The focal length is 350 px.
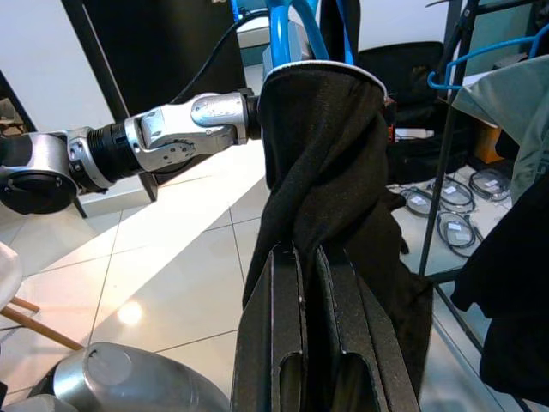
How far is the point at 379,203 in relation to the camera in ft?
0.40

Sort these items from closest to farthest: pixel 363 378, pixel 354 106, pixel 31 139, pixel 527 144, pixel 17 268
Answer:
1. pixel 363 378
2. pixel 354 106
3. pixel 31 139
4. pixel 527 144
5. pixel 17 268

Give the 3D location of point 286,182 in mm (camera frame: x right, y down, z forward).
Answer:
(4, -6, 107)

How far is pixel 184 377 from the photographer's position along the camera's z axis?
437 millimetres

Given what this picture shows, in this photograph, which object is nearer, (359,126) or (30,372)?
(359,126)

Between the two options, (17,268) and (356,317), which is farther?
(17,268)

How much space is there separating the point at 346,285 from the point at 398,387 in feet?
0.08

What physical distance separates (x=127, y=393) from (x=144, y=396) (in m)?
0.02

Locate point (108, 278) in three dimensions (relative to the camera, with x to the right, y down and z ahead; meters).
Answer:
(-0.644, 0.307, 1.356)

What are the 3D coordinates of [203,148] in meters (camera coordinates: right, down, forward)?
(-0.069, -0.053, 0.348)

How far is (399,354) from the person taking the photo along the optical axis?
0.221 feet

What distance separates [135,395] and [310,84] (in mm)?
400

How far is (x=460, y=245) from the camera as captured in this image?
1.21m

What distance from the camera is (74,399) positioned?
0.35m

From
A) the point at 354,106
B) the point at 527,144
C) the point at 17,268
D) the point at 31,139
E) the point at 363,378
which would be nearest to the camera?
the point at 363,378

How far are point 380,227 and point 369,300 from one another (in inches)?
1.97

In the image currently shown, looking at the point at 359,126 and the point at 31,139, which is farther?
the point at 31,139

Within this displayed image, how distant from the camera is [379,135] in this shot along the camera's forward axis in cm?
12.1

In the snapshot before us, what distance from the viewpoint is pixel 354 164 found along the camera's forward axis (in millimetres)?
113

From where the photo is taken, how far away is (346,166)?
0.370 ft

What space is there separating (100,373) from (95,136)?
0.825 ft

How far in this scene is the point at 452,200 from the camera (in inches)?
55.52
